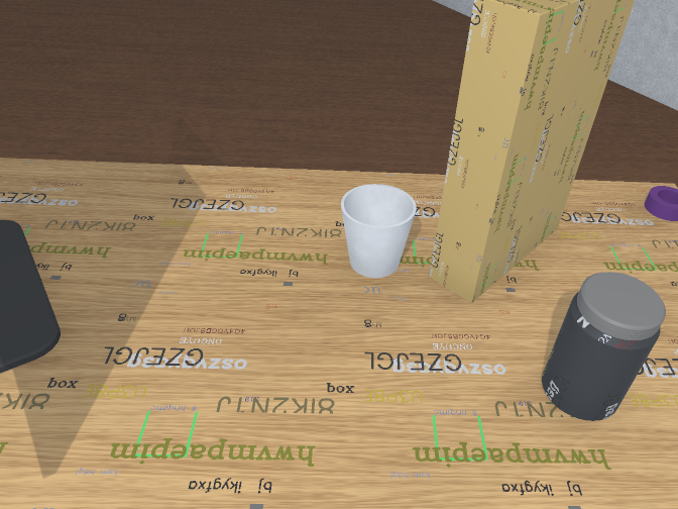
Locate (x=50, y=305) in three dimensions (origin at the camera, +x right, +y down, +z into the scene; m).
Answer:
(-0.270, 0.048, 0.548)

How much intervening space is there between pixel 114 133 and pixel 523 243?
2297mm

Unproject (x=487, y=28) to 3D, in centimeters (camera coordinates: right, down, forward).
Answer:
(11.1, -16.9, 41.4)

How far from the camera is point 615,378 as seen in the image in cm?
41.6

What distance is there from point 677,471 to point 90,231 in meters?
0.614

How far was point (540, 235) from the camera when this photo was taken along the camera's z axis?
62.3 cm

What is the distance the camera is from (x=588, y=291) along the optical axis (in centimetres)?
41.2

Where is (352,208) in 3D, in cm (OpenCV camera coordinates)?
(1.5, -4.8, 58.9)

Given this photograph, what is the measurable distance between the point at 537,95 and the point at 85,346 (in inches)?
17.48

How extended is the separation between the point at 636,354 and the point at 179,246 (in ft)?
1.506

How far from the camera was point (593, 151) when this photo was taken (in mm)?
2488

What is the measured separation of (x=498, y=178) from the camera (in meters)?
0.468

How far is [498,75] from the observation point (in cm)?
42.4

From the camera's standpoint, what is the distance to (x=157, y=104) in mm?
2728

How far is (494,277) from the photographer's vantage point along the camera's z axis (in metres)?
0.577

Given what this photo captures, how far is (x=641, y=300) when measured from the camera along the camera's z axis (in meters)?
0.405

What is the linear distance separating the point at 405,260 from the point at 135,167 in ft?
1.243
